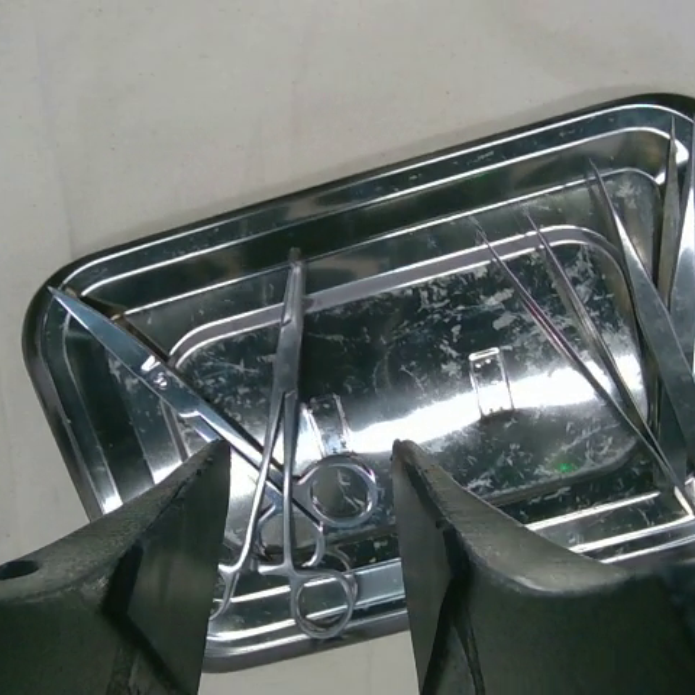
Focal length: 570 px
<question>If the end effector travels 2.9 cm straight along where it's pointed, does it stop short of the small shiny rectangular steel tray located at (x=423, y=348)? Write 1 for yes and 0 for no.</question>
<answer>1</answer>
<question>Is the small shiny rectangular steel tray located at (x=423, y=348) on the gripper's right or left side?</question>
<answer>Right</answer>
